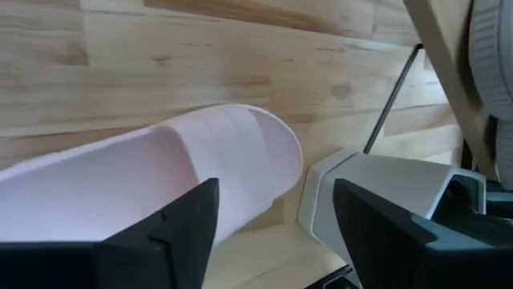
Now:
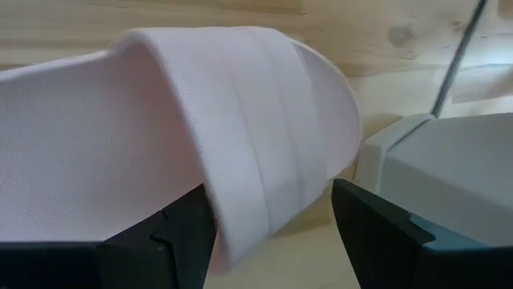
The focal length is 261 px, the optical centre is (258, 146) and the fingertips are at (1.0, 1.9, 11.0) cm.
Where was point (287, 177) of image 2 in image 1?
[244, 200]
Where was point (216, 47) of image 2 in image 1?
[212, 130]
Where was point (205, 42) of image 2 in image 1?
[206, 128]
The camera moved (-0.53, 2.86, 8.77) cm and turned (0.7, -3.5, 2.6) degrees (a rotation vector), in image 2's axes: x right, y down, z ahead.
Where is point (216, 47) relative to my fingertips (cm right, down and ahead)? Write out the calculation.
Match in image 1: (212, 130)
Lens distortion: small
Corrected for the turn = (212, 130) rotated by (-0.7, 3.5, -2.6) degrees = (228, 135)
Parallax in y = 135 − 47 = 88 px
Pixels from centre = 135 − 146 = -11 px
Depth = (focal length × move down − pixels from centre × move ahead) ÷ parallax = (261 × 2.86 − (-11) × 8.77) ÷ 88 = (746.46 − (-96.47)) ÷ 88 = 842.93 ÷ 88 = 9.6 cm
Right of the camera = (x − centre x) × depth ÷ focal length = (216 − 258) × 9.6 ÷ 261 = -1.5 cm
Down from the camera = (y − centre y) × depth ÷ focal length = (47 − 146) × 9.6 ÷ 261 = -3.6 cm
From the fingertips = (right, down, depth) − fingertips = (-1.5, -3.6, 9.6) − (1.0, 1.9, 11.0) = (-2.5, -5.5, -1.4) cm
Would the fingertips close on that exact spot? no
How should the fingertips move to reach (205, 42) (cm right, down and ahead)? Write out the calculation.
Match in image 1: (206, 128)
Lens distortion: small
Corrected for the turn = (206, 128) rotated by (-0.7, 3.5, -2.6) degrees = (222, 133)
Parallax in y = 133 − 42 = 91 px
Pixels from centre = 133 − 146 = -13 px
Depth = (focal length × move down − pixels from centre × move ahead) ÷ parallax = (261 × 2.86 − (-13) × 8.77) ÷ 91 = (746.46 − (-114.01)) ÷ 91 = 860.47 ÷ 91 = 9.5 cm
Right of the camera = (x − centre x) × depth ÷ focal length = (205 − 258) × 9.5 ÷ 261 = -1.9 cm
Down from the camera = (y − centre y) × depth ÷ focal length = (42 − 146) × 9.5 ÷ 261 = -3.8 cm
From the fingertips = (right, down, depth) − fingertips = (-1.9, -3.8, 9.5) − (1.0, 1.9, 11.0) = (-2.9, -5.7, -1.5) cm
Would the fingertips close on that exact spot? no
